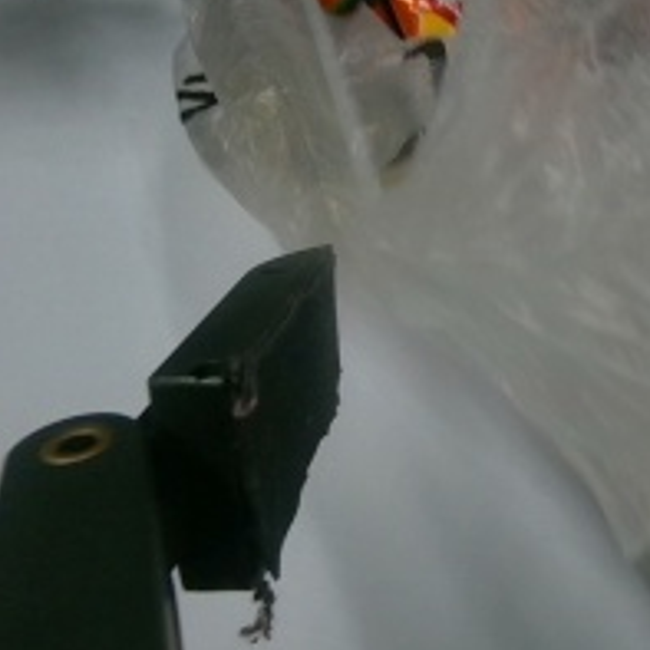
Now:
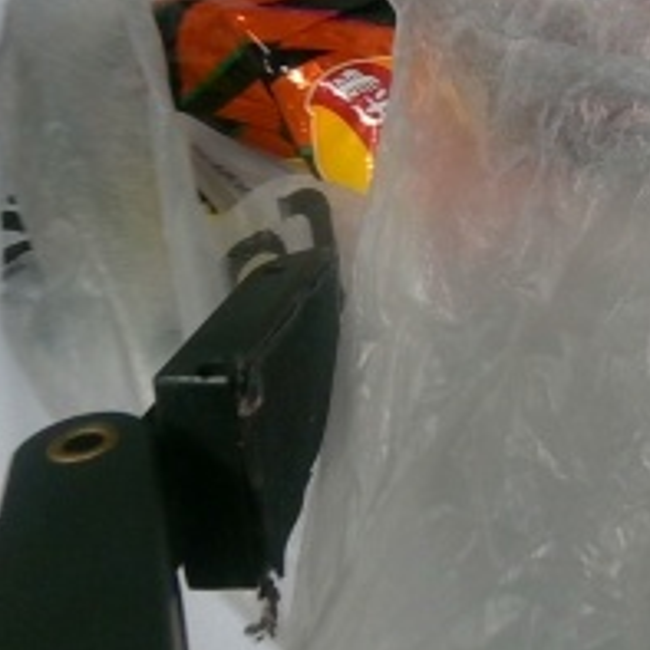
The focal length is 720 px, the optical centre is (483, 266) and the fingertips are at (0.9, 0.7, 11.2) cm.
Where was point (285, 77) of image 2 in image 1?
out of view
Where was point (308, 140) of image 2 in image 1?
[416, 32]
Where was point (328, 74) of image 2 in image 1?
out of view
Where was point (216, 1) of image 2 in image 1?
out of view
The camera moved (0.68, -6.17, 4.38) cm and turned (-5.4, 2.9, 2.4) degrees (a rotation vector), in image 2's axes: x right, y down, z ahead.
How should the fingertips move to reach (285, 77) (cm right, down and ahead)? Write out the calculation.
Match in image 1: out of view, so can't triangulate
Depth: about 17.8 cm
Right of the camera = (x - centre x) * depth / focal length = (285 - 483) * 17.8 / 720 = -4.9 cm
Down from the camera = (y - centre y) * depth / focal length = (77 - 266) * 17.8 / 720 = -4.7 cm
From the fingertips = (right, down, depth) - fingertips = (-4.9, -4.7, 17.8) - (0.9, 0.7, 11.2) = (-5.8, -5.4, 6.6) cm
Between the fingers? no
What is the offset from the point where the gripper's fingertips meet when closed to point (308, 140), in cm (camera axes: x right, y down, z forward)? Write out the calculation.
Match in image 1: (416, 32)
Lens distortion: small
Without the rotation = (416, 32) rotated by (5.4, -2.9, -2.4) degrees = (364, -43)
Shift in y = -43 - 140 = -183 px
Pixels from centre = -43 - 266 = -309 px
Depth = (focal length * move down - pixels from centre * move ahead) / shift = (720 * (-6.17) - (-309) * 4.38) / (-183) = (-4442.4 - (-1353.42)) / (-183) = -3088.98 / (-183) = 16.9 cm
Right of the camera = (x - centre x) * depth / focal length = (308 - 483) * 16.9 / 720 = -4.1 cm
Down from the camera = (y - centre y) * depth / focal length = (140 - 266) * 16.9 / 720 = -3.0 cm
From the fingertips = (right, down, depth) - fingertips = (-4.1, -3.0, 16.9) - (0.9, 0.7, 11.2) = (-5.0, -3.7, 5.7) cm
Between the fingers? no
